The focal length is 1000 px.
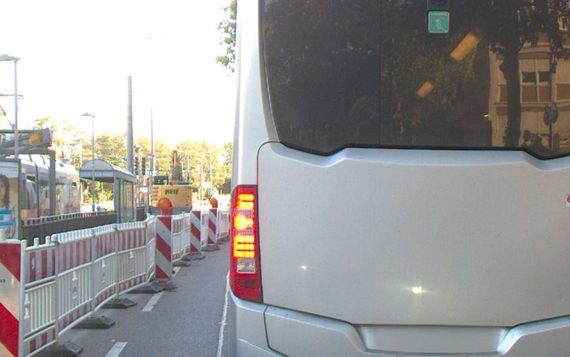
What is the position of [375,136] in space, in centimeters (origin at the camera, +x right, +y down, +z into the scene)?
(55, -24, 603)

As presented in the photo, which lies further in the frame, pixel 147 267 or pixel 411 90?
pixel 147 267

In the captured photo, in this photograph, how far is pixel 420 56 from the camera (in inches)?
238

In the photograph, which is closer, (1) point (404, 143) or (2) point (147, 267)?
(1) point (404, 143)

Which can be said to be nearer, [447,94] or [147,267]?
[447,94]

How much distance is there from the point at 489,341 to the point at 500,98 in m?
1.41

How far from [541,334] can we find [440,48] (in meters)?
1.75

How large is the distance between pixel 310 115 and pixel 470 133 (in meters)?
0.98

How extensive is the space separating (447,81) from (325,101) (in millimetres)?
752

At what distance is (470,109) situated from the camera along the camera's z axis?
6091mm

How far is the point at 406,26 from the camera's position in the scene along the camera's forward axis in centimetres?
604

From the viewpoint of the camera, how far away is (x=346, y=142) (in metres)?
6.07

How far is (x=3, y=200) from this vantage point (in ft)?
73.8

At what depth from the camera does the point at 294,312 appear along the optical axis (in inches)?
239

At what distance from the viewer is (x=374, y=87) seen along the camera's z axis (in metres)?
6.04

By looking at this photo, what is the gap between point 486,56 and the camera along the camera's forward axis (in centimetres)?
603

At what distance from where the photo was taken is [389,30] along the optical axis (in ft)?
19.9

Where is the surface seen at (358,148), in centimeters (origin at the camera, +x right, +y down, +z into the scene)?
(49, -19, 667)

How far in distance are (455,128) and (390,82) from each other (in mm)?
477

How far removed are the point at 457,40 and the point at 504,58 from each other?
318mm

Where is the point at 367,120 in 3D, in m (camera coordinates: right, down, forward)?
(0.50, -0.34, 6.08)
